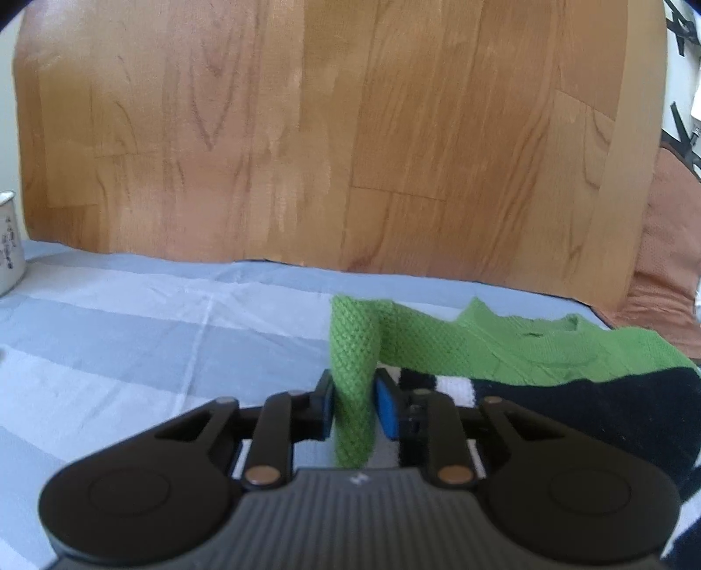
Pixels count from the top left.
Depth estimate for the point at (369, 135), please. Roughly is fine. Tell me briefly. The point at (369, 135) sits 25 cm from the camera.
camera to the point at (202, 191) distance pls
Roughly is fine. Use a full sentence. The distance between the lens and the point at (202, 191) is 26 cm.
What is the Euclidean distance between the point at (155, 368) and the point at (202, 191)? Roughly is fine. Use a full sentence. The distance separating the point at (155, 368) and the point at (202, 191) is roughly 17 cm.
How much further away from here is the point at (462, 99) than the point at (155, 368)? Roughly is fine. Use a full sentence. The distance from the camera to the point at (462, 99) exceeds that to the point at (155, 368) by 7 cm.
Depth of the point at (188, 322) from the viewer? Roughly is fine. Use a full sentence. Seen from the camera, the point at (188, 322) lies at a depth of 20 cm.
Checking: how far is the point at (549, 212) from my camera right now? Roughly is fine. Tell me briefly. The point at (549, 212) is at a depth of 29 cm.
Work out how far the point at (543, 212) is from the camera's viewpoint. Roughly is fine. Use a full sentence. From the viewpoint of this photo, the point at (543, 212) is 29 cm away.
